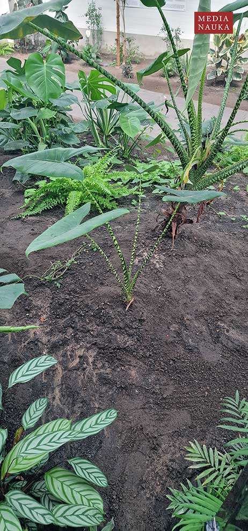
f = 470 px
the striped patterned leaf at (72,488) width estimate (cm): 8.7
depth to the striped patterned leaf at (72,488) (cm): 150.5
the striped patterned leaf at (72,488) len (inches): 8.3
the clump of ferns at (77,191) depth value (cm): 292.2
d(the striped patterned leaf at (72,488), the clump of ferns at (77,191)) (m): 1.846
